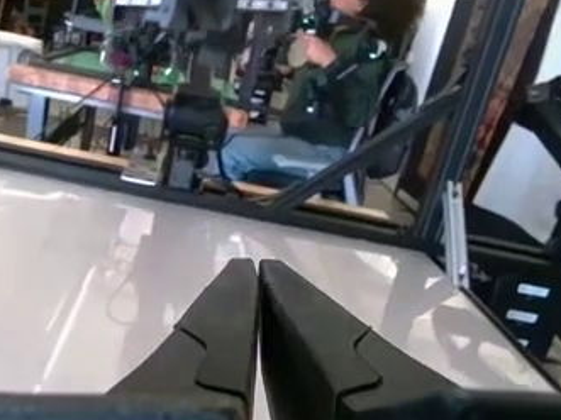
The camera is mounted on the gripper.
<question>Work out how far the surface at column 11, row 207 is from the camera's viewpoint. Report lengths in cm.</question>
<answer>59.7</answer>
<question>Is the surface at column 16, row 70 nearer to the camera than the surface at column 485, row 110, or the other way round?</question>
<answer>surface at column 485, row 110</answer>
<question>The surface at column 544, row 22 or the surface at column 365, row 236: which one is farther away from the camera?</question>
<answer>surface at column 544, row 22</answer>
<question>Please tell me the depth of the surface at column 480, row 39 as seen from the camera. Report lengths in cm.</question>
<answer>74.9</answer>
<question>What's the depth to the surface at column 70, row 195 (cm)?</question>
<answer>67.7</answer>
<question>Please determine how far apart the surface at column 70, row 195 and the surface at column 11, row 207 are. Report lengths in cm.</question>
<answer>9.1</answer>
<question>Q: distance between the surface at column 485, row 110 and the surface at column 544, row 22 (cm)?</question>
<answer>268.5</answer>
